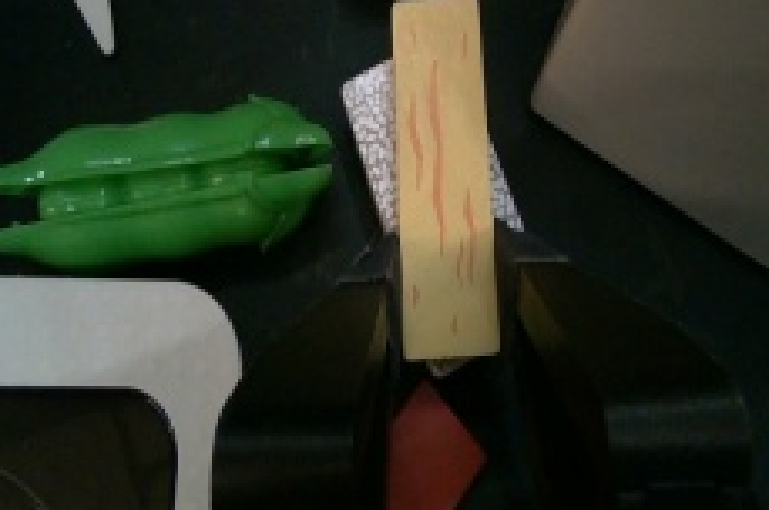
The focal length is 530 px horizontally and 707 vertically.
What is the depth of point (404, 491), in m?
0.145
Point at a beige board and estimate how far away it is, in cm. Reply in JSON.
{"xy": [441, 139], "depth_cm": 14.1}
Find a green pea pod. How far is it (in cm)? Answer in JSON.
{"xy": [169, 186], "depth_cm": 13.5}
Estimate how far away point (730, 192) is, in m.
0.150
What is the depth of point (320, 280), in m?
0.160
